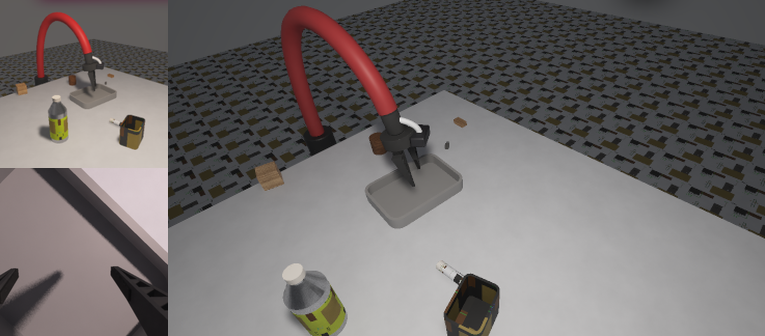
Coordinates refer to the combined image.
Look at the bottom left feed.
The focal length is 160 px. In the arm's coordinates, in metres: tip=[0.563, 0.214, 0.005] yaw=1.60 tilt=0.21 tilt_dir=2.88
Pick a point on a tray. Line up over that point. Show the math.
Tray: at (50, 251)
Spot straight below the gripper: (61, 260)
Offset right in the picture ≈ -0.011 m
Offset up in the picture ≈ 0.009 m
Picture right, in the arm's axes = (cos(yaw), sin(yaw)) = (cos(1.60), sin(1.60)) = (-0.029, 1.000)
Picture up, in the arm's axes = (-sin(yaw), cos(yaw)) = (-1.000, -0.029)
Move = offset right × picture right + offset up × picture up = -0.011 × (-0.029, 1.000) + 0.009 × (-1.000, -0.029) = (-0.009, -0.011) m
Target = tip + move = (0.563, 0.214) + (-0.009, -0.011) = (0.554, 0.203) m
Distance to move = √((-0.009)² + (-0.011)²) = 0.014 m
Already lined up (within 0.02 m)? 0.014 < 0.02, so yes
